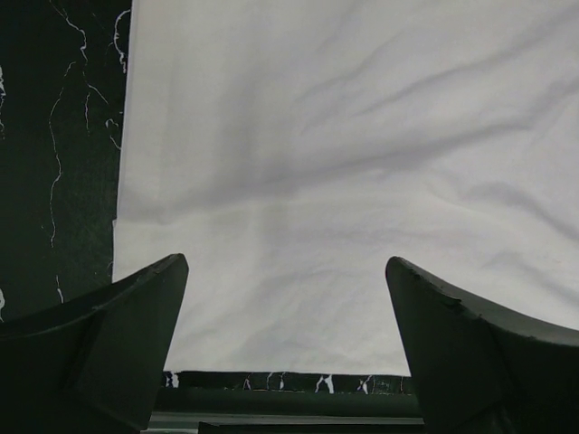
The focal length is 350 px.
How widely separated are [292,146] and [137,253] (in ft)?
0.47

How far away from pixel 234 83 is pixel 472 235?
0.778ft

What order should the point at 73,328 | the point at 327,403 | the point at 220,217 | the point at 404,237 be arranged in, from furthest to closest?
the point at 327,403 > the point at 404,237 > the point at 220,217 > the point at 73,328

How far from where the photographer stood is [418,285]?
0.12m

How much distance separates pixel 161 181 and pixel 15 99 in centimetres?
10.6

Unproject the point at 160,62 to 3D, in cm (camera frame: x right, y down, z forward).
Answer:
(-9.0, -10.9, 24.2)

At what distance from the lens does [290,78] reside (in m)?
0.26

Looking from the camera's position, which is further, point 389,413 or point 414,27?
point 389,413

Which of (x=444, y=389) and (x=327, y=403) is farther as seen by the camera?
(x=327, y=403)

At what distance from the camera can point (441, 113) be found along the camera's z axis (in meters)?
0.28

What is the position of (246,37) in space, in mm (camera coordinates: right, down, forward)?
(-31, -129, 247)

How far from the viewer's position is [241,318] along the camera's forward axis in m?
0.29

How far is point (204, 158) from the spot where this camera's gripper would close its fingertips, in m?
0.14

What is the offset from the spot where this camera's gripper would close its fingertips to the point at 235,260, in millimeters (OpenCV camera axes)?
(-42, 13, 132)

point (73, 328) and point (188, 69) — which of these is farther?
point (188, 69)

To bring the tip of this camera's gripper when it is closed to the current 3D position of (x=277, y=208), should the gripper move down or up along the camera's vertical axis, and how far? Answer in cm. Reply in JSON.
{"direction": "up", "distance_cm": 2.9}

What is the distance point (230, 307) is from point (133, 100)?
17.3 centimetres

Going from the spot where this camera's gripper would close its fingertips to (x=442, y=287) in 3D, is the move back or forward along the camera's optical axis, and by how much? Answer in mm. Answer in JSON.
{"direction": "back", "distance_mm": 44}

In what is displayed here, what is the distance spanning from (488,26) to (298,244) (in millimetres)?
226

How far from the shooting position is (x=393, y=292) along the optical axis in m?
0.14

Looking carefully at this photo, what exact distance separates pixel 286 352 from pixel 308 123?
0.634 ft

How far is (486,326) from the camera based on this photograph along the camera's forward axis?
0.08m

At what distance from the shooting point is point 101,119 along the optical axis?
0.800 ft

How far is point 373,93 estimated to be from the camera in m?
0.27

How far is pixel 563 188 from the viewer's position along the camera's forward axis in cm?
31.1

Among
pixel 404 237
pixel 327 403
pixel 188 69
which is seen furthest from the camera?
pixel 327 403

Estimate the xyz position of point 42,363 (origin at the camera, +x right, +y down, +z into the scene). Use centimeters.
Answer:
(-4.5, 2.6, 6.3)
